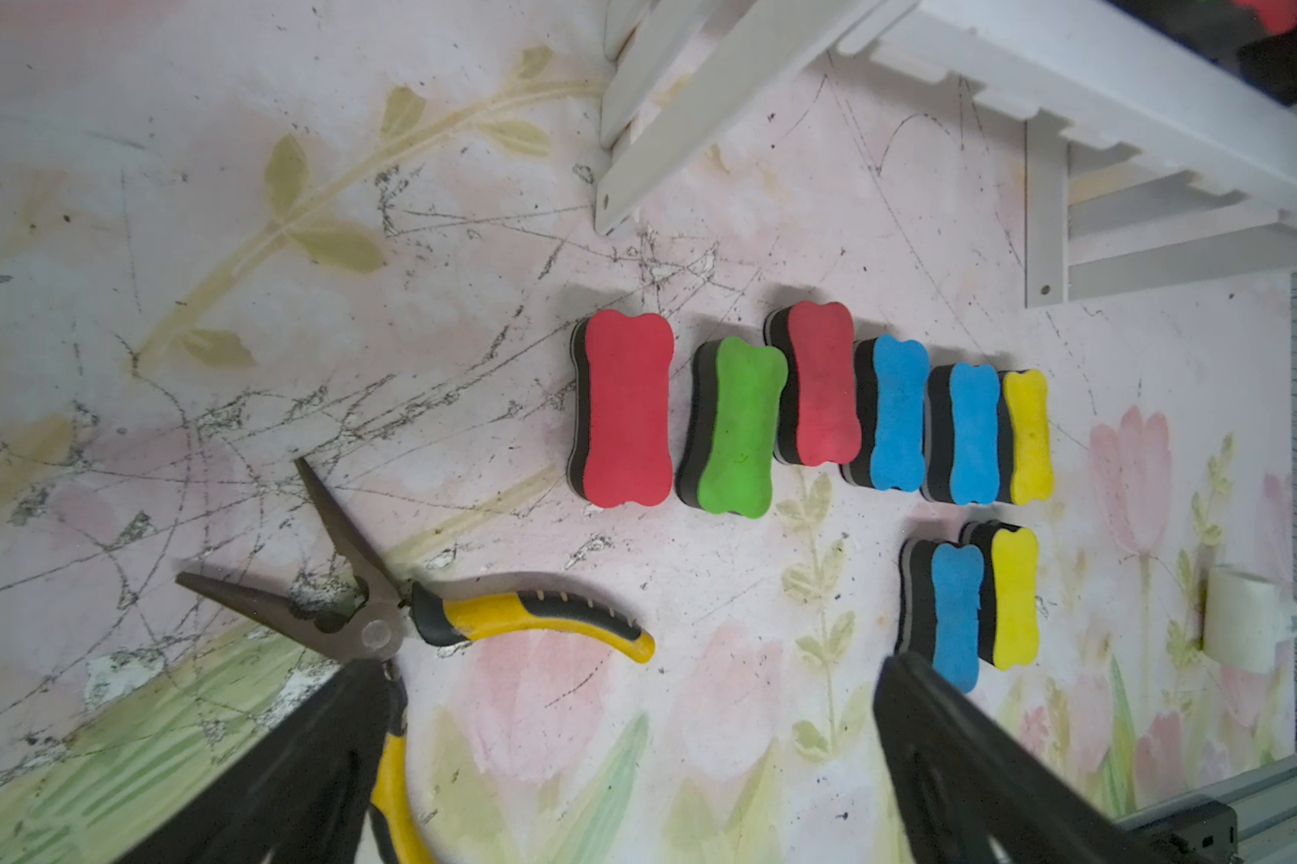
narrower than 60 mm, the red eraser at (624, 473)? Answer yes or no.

yes

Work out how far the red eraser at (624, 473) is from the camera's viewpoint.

around 20.1 cm

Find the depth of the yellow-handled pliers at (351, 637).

around 17.2 cm

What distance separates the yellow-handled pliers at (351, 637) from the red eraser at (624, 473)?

around 10.5 cm

